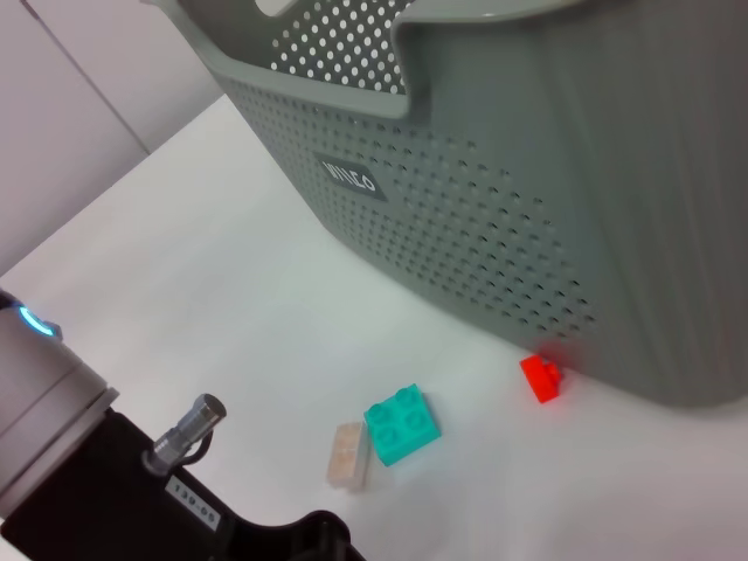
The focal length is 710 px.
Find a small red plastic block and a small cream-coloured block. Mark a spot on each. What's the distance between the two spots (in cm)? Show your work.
Small red plastic block: at (544, 376), depth ≈ 32.4 cm
Small cream-coloured block: at (348, 458), depth ≈ 35.1 cm
Difference in the image plane ≈ 10.1 cm
Depth difference = 35.1 - 32.4 = 2.7 cm
Straight-line distance = sqrt(difference in the image plane^2 + depth difference^2) = sqrt(10.1^2 + 2.7^2) = 10.5 cm
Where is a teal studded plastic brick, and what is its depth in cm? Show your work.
Location: (401, 423)
Edge pixels: (372, 440), (428, 408)
Apparent span = sqrt((428 - 372)^2 + (440 - 408)^2) = 64 px
True span ≈ 3.2 cm
Distance from the camera = focal length * true span / apparent span = 710 * 3.2 / 64 = 35.5 cm
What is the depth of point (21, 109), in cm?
75.5
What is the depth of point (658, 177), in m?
0.197
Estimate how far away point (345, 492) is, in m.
0.349
